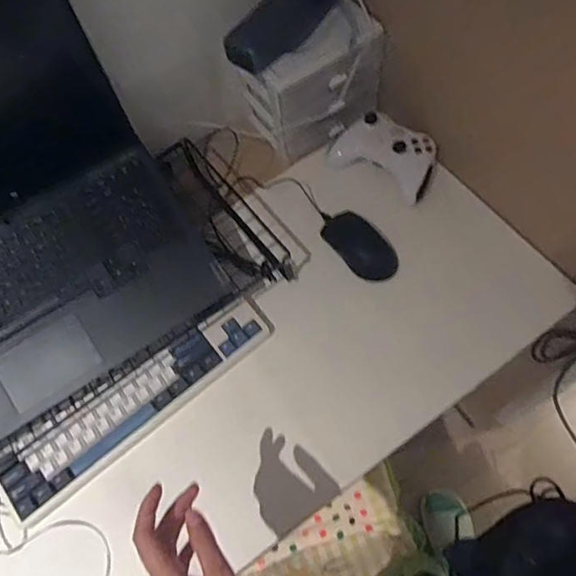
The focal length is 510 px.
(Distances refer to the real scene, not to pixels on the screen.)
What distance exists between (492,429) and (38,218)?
3.967 ft

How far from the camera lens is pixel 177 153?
2.388 ft

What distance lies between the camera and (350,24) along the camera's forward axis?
0.68 m

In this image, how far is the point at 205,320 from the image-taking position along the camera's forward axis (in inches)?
25.96

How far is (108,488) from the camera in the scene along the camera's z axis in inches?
23.49

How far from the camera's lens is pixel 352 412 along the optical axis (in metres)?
0.65

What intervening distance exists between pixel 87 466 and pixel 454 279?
0.52m

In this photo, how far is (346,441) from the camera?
2.061ft

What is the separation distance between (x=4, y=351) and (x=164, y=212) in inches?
9.46

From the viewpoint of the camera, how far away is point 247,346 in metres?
0.65

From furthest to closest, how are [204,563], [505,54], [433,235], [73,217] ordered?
[433,235] → [73,217] → [505,54] → [204,563]

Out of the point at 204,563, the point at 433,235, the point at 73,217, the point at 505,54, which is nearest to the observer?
the point at 204,563

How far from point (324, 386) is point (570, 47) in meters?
0.46

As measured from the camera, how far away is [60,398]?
1.930ft

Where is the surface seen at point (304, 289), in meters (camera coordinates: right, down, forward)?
(0.023, 0.002, 0.698)

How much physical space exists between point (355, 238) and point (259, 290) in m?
0.15

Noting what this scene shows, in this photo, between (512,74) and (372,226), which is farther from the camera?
(372,226)

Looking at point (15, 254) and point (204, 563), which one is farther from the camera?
point (15, 254)

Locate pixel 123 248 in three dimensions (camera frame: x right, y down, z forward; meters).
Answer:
(-0.197, -0.048, 0.614)

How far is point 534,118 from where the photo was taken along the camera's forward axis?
1.941 ft

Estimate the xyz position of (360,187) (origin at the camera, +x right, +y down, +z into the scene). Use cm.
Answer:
(10.3, -14.4, 73.2)

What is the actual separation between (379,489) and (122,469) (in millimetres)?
457

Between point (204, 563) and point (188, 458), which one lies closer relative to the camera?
point (204, 563)
